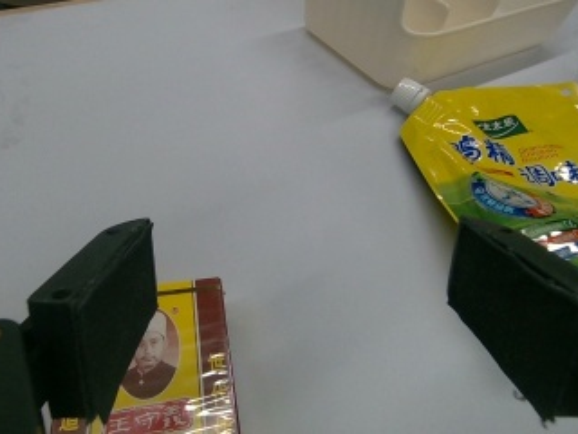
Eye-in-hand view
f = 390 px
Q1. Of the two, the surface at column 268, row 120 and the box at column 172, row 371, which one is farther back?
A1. the surface at column 268, row 120

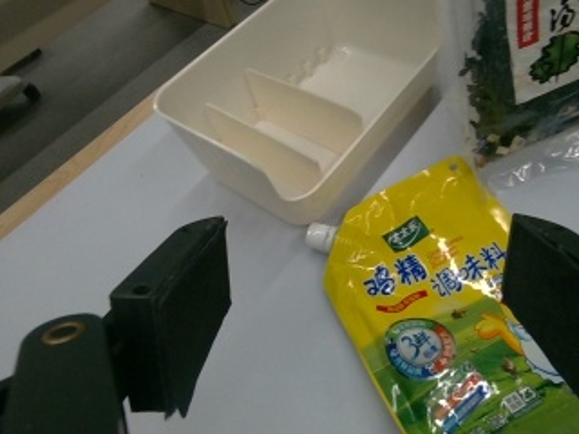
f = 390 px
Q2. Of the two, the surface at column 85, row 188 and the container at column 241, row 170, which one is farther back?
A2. the surface at column 85, row 188

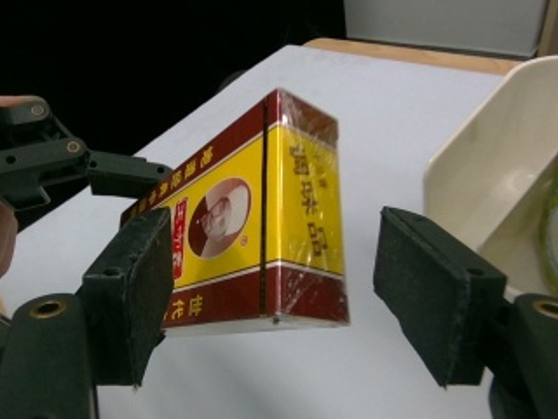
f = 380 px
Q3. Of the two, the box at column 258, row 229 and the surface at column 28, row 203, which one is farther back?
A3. the surface at column 28, row 203

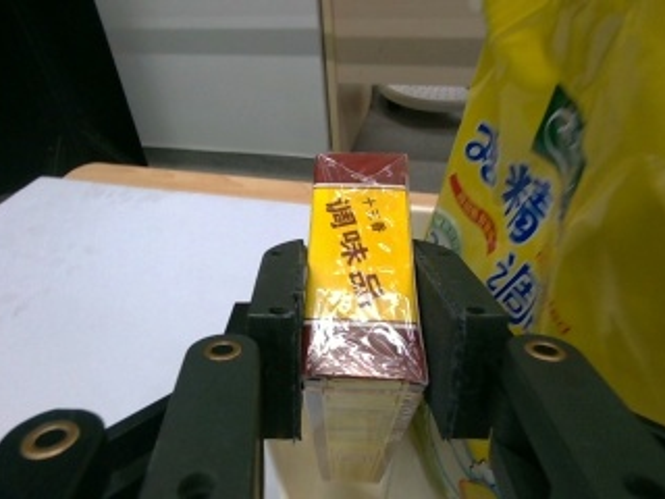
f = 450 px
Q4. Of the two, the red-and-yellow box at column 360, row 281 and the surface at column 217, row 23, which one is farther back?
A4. the surface at column 217, row 23

